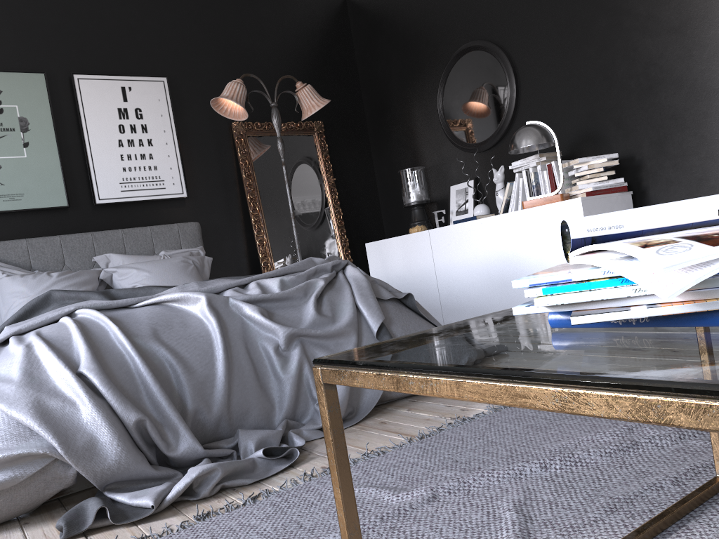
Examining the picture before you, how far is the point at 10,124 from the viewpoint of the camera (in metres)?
4.72

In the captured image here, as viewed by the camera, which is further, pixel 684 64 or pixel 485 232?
pixel 485 232

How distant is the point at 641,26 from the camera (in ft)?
13.4

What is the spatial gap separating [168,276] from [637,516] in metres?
3.80

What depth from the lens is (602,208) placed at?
4.03m

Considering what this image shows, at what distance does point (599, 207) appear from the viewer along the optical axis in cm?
401

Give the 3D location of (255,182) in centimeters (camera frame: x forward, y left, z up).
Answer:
(579, 96, 93)

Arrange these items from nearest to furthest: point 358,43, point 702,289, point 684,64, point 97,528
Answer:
point 702,289 → point 97,528 → point 684,64 → point 358,43

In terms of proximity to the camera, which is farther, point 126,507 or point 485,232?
point 485,232

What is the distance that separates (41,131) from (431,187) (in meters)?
3.38

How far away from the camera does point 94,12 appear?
5.17 metres

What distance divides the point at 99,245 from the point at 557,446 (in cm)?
405

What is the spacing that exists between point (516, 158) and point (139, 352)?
11.9 feet

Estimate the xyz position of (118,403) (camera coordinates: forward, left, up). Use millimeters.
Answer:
(2247, 870, -438)

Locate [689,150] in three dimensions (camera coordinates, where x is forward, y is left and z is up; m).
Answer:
(3.96, -2.10, 0.84)

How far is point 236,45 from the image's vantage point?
5872 millimetres

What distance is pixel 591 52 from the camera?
14.5ft

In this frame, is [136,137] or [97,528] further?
[136,137]

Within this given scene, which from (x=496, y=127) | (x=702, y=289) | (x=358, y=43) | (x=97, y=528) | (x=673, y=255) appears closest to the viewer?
(x=673, y=255)

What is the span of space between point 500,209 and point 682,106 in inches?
55.5

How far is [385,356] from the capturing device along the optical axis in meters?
0.83

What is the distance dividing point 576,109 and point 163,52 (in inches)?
139

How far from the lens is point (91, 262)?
4.86m
